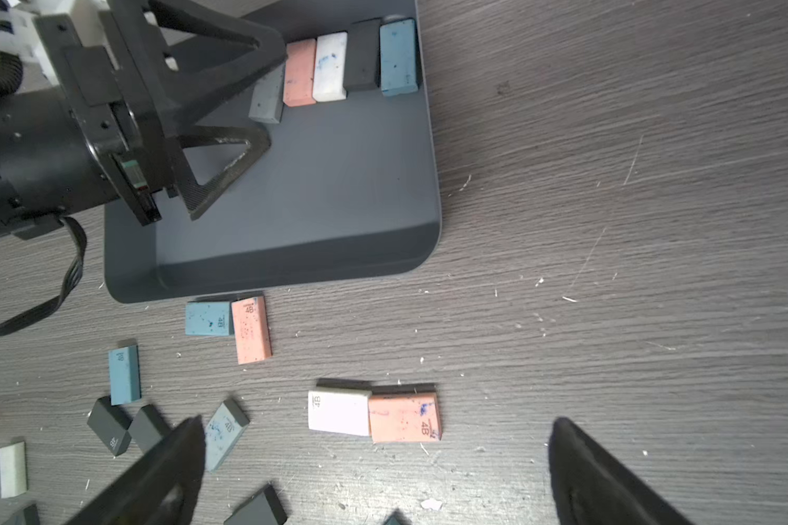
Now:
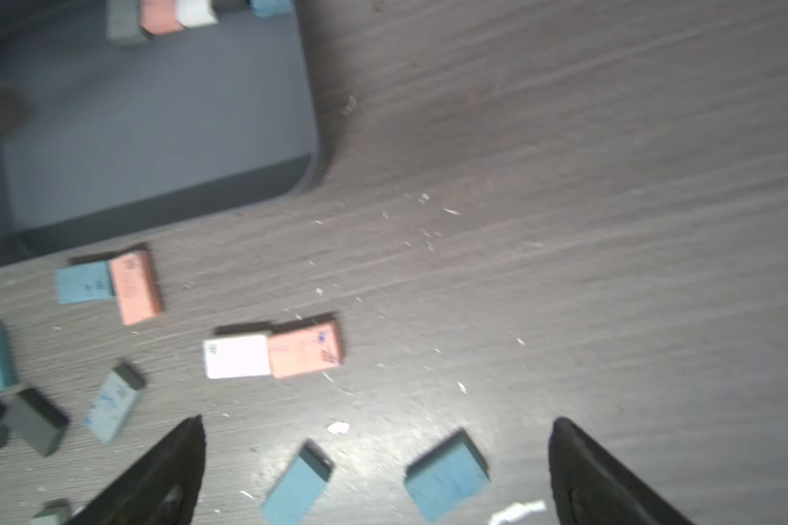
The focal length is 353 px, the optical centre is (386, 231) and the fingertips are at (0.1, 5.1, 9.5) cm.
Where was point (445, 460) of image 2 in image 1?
out of view
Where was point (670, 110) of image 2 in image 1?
out of view
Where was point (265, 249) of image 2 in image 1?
[371, 311]
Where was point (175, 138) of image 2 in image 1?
[300, 199]
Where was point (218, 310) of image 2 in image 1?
[322, 362]
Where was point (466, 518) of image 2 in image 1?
out of view
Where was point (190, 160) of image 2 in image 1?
[310, 220]
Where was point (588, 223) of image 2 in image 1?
[734, 333]
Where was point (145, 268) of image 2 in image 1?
[261, 313]
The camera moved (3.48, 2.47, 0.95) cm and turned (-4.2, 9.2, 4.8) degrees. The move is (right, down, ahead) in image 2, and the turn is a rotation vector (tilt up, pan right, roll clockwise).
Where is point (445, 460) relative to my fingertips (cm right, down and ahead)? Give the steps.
Match in image 1: out of view, so can't triangulate
Depth by eye ≈ 20.3 cm
Right of the camera ≈ 3.4 cm
Down from the camera ≈ 12.3 cm
Offset = (right, down, depth) - fingertips = (3.4, 12.3, 20.3) - (0.1, 5.1, 9.5) = (3.3, 7.2, 10.8) cm
Is that point where the fingertips would close? no
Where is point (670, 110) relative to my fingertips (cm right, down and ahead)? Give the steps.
Match in image 1: out of view, so can't triangulate
Depth by eye ≈ 18.7 cm
Right of the camera ≈ 15.1 cm
Down from the camera ≈ -6.0 cm
Offset = (right, down, depth) - fingertips = (15.1, -6.0, 18.7) - (0.1, 5.1, 9.5) = (15.0, -11.1, 9.2) cm
Is that point where the fingertips would close? no
